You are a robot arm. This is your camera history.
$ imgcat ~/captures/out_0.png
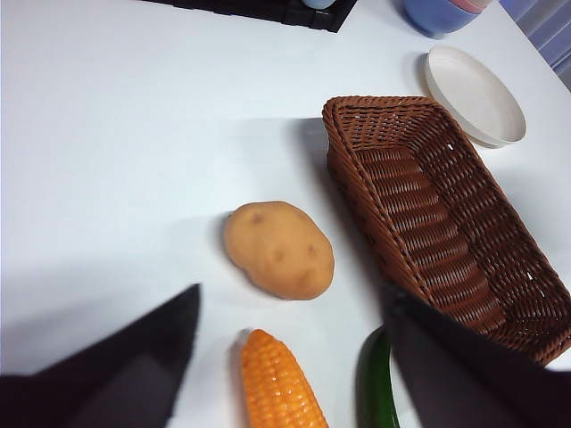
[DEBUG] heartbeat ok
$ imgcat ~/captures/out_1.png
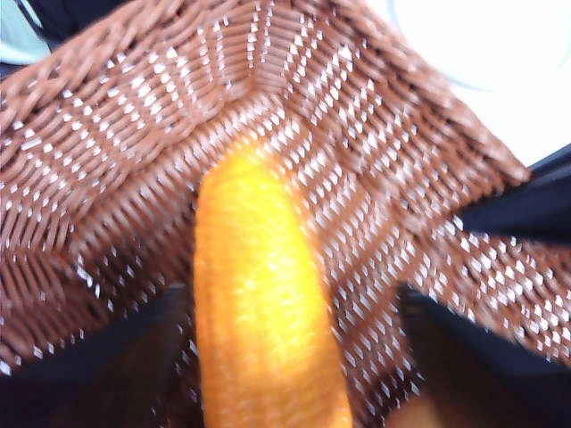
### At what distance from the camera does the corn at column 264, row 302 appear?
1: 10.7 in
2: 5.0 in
2

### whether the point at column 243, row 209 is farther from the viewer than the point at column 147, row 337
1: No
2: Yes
2

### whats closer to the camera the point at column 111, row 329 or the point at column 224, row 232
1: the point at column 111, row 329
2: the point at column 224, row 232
1

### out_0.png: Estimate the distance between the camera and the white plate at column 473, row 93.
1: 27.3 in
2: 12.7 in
1

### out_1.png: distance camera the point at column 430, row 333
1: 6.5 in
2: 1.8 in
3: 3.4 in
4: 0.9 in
3

